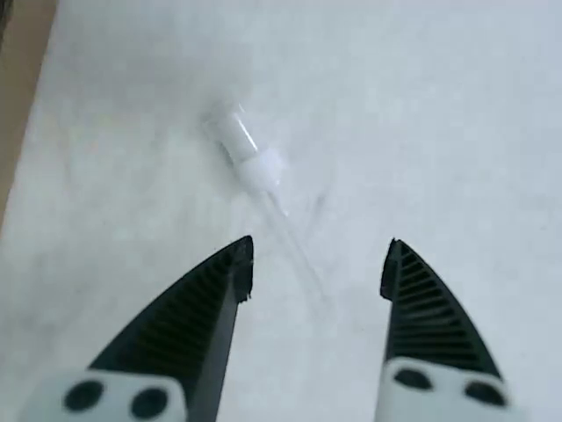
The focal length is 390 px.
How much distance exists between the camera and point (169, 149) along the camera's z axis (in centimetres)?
19.0

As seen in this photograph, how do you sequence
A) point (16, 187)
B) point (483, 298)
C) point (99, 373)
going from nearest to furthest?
point (99, 373) < point (16, 187) < point (483, 298)

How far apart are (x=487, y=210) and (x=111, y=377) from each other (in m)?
0.230

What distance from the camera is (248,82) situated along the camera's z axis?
0.653ft

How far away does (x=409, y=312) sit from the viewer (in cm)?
9.7

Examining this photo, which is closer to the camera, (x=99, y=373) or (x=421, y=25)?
(x=99, y=373)

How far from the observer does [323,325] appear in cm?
22.4

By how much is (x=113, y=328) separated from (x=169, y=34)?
5.65 inches

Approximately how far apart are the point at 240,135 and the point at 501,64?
6.37 inches

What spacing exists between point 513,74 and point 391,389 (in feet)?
0.751

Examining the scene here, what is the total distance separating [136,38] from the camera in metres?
0.183

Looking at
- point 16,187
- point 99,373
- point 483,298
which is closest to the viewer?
point 99,373

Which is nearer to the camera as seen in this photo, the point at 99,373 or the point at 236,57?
the point at 99,373

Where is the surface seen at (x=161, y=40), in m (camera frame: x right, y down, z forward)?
(-0.060, -0.080, 0.186)

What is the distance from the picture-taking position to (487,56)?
231 mm

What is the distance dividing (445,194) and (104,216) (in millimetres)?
186

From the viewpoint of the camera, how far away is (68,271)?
0.613 feet

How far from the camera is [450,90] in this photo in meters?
0.228

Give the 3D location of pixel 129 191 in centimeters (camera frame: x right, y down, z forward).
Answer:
(-7.6, -1.0, 18.9)

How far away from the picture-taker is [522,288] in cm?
25.8

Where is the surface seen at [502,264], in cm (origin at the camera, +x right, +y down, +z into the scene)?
(13.5, 3.3, 25.1)

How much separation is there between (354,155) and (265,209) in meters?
0.056
